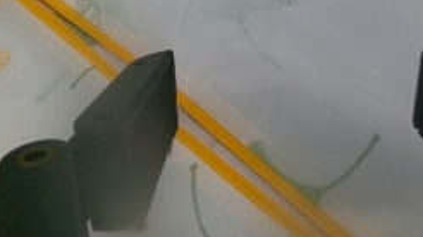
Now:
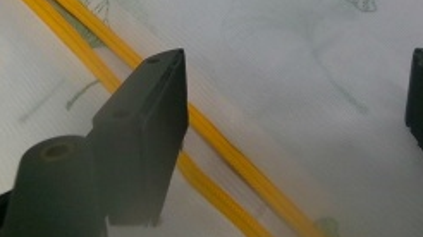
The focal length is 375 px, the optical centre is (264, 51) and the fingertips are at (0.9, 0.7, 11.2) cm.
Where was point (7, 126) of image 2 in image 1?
[28, 105]
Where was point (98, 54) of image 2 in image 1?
[94, 49]
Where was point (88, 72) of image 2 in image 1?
[86, 62]
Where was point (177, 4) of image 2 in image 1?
[150, 9]
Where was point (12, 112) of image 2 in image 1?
[31, 95]
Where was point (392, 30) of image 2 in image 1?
[308, 15]
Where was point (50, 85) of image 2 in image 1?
[59, 73]
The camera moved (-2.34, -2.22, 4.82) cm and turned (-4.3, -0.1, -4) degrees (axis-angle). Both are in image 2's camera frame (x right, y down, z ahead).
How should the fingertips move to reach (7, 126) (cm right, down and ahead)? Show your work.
Match in image 1: (28, 105)
Lens distortion: small
Without the rotation = (28, 105) rotated by (4.3, 0.1, 4) degrees = (28, 60)
Parallax in y = 60 − 126 = -66 px
Pixels from centre = 60 − 51 = 9 px
Depth = (focal length × move down − pixels from centre × move ahead) / parallax = (375 × (-2.22) − 9 × 4.82) / (-66) = (-832.5 − 43.38) / (-66) = -875.88 / (-66) = 13.3 cm
Right of the camera = (x − centre x) × depth / focal length = (7 − 264) × 13.3 / 375 = -9.1 cm
Down from the camera = (y − centre y) × depth / focal length = (126 − 51) × 13.3 / 375 = 2.7 cm
Offset = (right, down, depth) − fingertips = (-9.1, 2.7, 13.3) − (0.9, 0.7, 11.2) = (-10.0, 2.0, 2.1) cm
Would the fingertips close on that exact spot? no
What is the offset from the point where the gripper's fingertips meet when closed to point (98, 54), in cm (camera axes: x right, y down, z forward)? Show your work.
Match in image 1: (94, 49)
Lens distortion: small
Without the rotation = (94, 49) rotated by (4.3, 0.1, 4) degrees = (96, 9)
Parallax in y = 9 − 54 = -45 px
Pixels from centre = 9 − 51 = -42 px
Depth = (focal length × move down − pixels from centre × move ahead) / parallax = (375 × (-2.22) − (-42) × 4.82) / (-45) = (-832.5 − (-202.44)) / (-45) = -630.06 / (-45) = 14.0 cm
Right of the camera = (x − centre x) × depth / focal length = (98 − 264) × 14.0 / 375 = -6.2 cm
Down from the camera = (y − centre y) × depth / focal length = (54 − 51) × 14.0 / 375 = 0.1 cm
Offset = (right, down, depth) − fingertips = (-6.2, 0.1, 14.0) − (0.9, 0.7, 11.2) = (-7.1, -0.6, 2.8) cm
Would the fingertips close on that exact spot? no
